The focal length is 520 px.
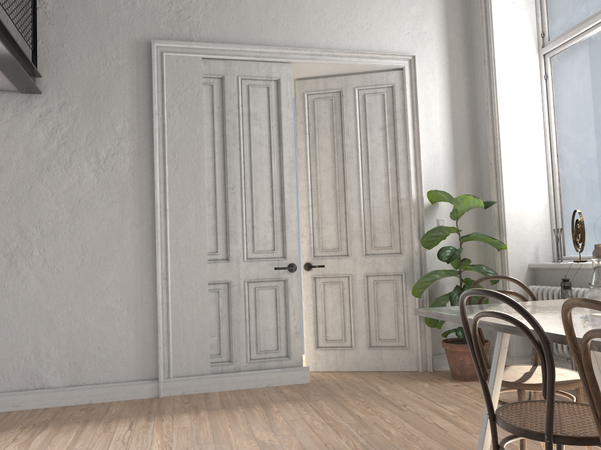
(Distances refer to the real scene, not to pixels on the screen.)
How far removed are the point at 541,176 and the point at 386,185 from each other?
1387 mm

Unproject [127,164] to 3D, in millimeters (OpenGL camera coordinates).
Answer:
(-1416, 533, -4251)

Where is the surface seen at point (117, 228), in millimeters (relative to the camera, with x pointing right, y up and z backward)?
(-1480, 5, -4200)

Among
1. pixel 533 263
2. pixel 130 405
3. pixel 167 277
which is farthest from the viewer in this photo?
pixel 533 263

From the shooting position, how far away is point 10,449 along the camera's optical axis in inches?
120

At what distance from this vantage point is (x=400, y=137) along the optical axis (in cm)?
486

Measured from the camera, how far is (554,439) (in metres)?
1.66

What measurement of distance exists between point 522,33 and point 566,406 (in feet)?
12.7

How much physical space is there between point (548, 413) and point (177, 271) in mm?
3203

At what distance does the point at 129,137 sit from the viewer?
427cm

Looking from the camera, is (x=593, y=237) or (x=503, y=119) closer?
(x=593, y=237)

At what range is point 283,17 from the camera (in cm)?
465

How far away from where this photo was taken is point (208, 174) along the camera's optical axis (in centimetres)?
444

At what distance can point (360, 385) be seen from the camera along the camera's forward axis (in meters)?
4.29

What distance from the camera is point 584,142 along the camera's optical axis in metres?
4.35

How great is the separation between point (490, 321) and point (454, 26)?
3931mm

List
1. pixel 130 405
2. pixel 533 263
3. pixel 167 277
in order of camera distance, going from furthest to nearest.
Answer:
pixel 533 263
pixel 167 277
pixel 130 405

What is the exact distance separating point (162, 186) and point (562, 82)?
11.7 ft

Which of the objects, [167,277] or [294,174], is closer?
[167,277]

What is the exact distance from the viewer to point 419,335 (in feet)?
15.5

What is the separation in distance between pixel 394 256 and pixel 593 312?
2.82 metres

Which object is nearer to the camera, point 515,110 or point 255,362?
point 255,362

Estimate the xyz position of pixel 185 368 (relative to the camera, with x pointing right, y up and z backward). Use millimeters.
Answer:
(-936, -1134, -4245)
